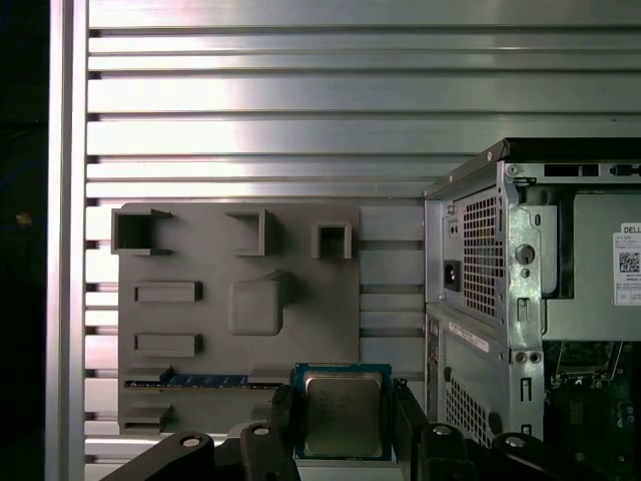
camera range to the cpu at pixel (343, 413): 148 mm.
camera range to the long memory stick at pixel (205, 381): 343 mm.
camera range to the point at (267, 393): 356 mm.
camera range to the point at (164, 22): 372 mm.
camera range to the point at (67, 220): 372 mm.
